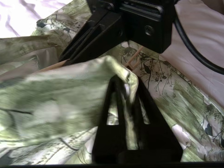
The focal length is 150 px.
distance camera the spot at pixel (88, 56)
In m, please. around 0.140 metres
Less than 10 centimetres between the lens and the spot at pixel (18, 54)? no
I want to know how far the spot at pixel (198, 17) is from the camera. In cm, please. around 37.4 centimetres
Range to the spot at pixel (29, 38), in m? around 0.221 metres
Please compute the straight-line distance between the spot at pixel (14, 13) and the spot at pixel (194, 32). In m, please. around 0.422 metres
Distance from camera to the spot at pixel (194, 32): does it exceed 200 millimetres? yes
